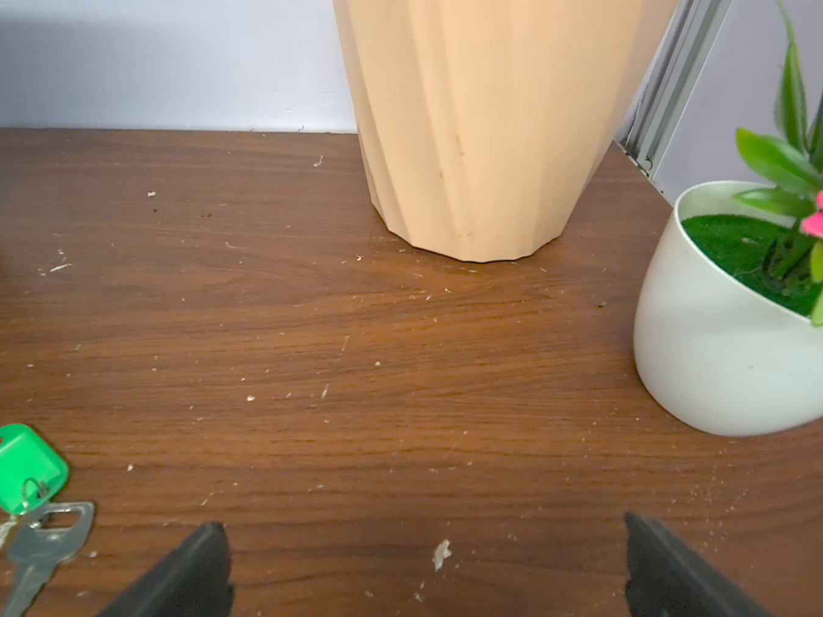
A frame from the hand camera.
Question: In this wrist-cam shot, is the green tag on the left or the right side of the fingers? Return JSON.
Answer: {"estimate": "left"}

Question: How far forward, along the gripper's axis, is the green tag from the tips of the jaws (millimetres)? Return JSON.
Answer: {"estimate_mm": 64}

